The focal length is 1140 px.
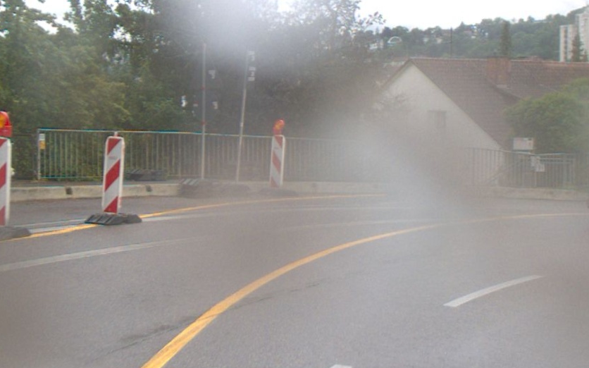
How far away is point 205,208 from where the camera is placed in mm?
19253

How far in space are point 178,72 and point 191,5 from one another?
3.13 meters

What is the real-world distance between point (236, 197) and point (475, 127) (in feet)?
117

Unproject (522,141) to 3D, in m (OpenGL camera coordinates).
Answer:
(6.34, 1.17, -32.82)

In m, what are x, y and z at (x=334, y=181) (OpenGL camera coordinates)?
(0.99, 0.07, -29.44)

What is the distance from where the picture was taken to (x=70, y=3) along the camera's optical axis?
30.4 metres

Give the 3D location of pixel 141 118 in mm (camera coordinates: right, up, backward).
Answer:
(-3907, 1601, -28861)

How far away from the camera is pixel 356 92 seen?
29445mm

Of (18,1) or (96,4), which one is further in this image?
(96,4)

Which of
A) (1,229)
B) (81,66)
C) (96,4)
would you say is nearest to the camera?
(1,229)

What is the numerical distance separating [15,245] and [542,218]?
38.2 ft

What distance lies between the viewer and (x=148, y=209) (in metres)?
18.4

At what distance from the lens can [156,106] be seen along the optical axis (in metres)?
28.5

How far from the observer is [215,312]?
9287mm

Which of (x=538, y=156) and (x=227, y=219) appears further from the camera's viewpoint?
(x=538, y=156)

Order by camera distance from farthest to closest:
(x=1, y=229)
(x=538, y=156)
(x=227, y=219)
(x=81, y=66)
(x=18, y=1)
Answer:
(x=538, y=156) → (x=81, y=66) → (x=18, y=1) → (x=227, y=219) → (x=1, y=229)

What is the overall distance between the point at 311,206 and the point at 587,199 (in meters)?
4.76

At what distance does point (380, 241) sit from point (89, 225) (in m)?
3.95

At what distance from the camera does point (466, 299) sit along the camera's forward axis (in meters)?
10.6

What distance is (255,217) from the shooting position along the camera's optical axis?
1800cm

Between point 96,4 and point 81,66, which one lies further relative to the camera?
point 96,4

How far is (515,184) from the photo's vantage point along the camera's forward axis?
33.0 meters

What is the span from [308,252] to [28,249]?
3.34 m
